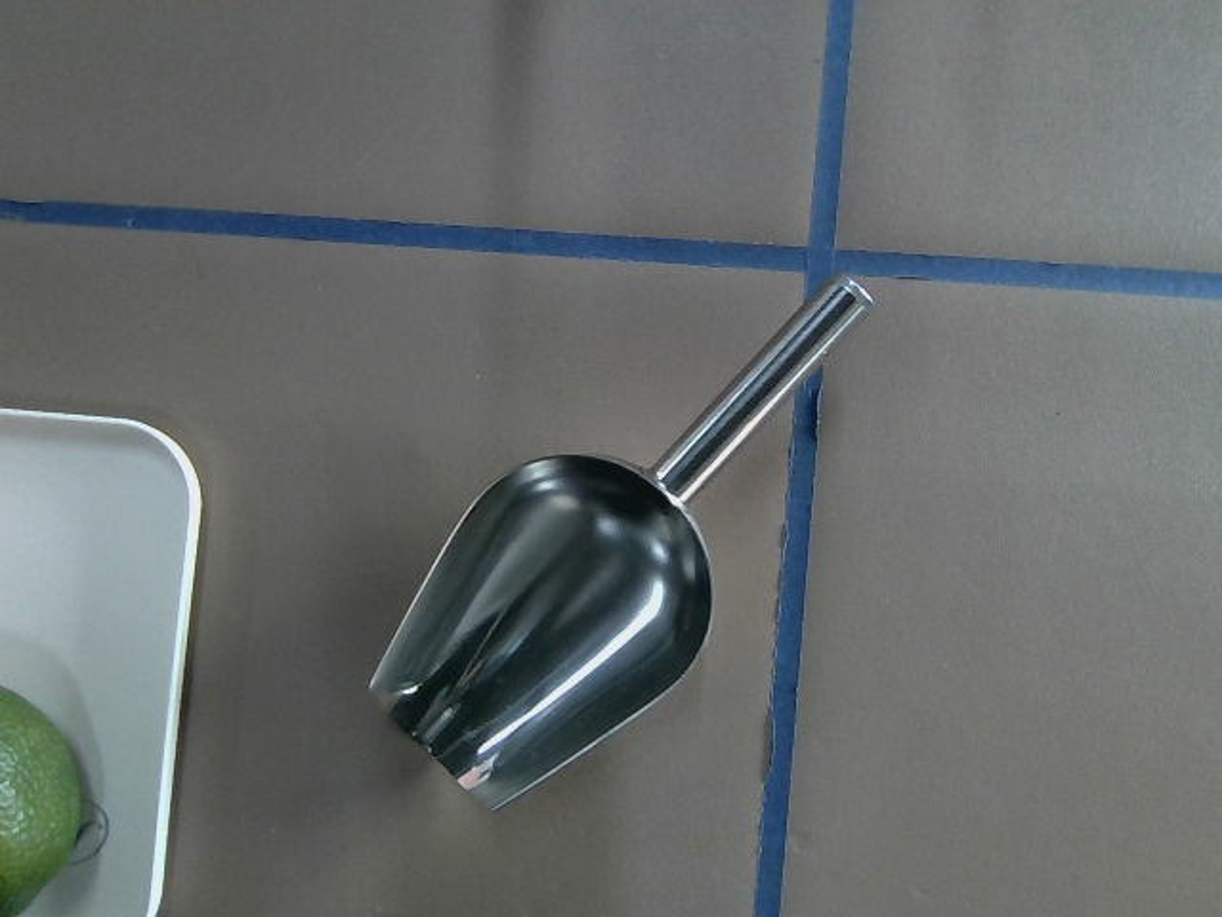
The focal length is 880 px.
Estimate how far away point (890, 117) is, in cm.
35.4
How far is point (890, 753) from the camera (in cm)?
34.9
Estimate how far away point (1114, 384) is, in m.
0.346
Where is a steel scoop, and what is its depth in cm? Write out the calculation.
Location: (562, 606)
Opposite edges: (422, 744), (867, 298)
Apparent size = √((867 − 422)² + (744 − 298)²) = 630 px
True size ≈ 23.5 cm
Depth = focal length × true size ÷ apparent size = 880 × 23.5 ÷ 630 = 32.8 cm
